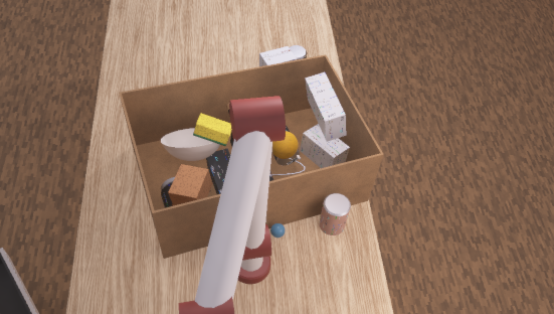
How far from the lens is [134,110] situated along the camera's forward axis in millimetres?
1546

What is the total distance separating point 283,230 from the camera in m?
1.46

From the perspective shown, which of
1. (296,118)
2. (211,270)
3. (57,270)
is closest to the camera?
(211,270)

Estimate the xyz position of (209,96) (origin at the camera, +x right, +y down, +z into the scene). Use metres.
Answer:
(-0.192, -0.175, 1.601)

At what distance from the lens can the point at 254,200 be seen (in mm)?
922

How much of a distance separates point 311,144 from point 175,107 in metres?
0.41

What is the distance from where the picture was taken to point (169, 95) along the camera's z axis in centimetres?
154.6

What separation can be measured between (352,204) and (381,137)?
107.8 cm

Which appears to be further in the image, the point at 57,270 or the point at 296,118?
the point at 57,270

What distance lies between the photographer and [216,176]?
1510 mm

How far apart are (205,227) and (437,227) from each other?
1.25 m

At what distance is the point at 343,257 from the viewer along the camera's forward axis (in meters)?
1.46

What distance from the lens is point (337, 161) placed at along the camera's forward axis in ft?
4.94

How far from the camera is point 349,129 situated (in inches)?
62.10

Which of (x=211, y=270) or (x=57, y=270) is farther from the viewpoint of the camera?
(x=57, y=270)

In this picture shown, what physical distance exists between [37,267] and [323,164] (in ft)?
4.01

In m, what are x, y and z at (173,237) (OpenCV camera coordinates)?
(-0.257, 0.200, 1.365)
